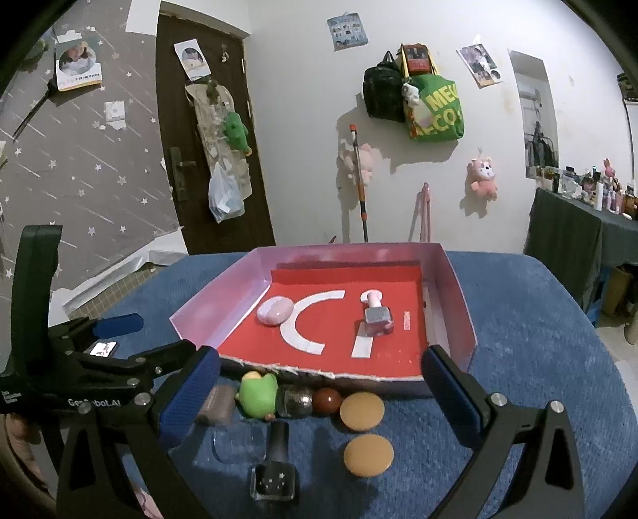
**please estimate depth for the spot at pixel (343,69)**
1060 millimeters

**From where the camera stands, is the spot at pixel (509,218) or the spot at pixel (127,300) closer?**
the spot at pixel (127,300)

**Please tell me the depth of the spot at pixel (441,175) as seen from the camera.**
1224 millimeters

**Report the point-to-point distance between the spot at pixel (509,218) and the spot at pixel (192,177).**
1823 millimeters

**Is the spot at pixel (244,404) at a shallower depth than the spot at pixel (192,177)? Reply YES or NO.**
YES

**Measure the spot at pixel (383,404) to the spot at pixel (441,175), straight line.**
1412 millimeters

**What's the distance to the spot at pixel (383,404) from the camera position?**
199 millimeters

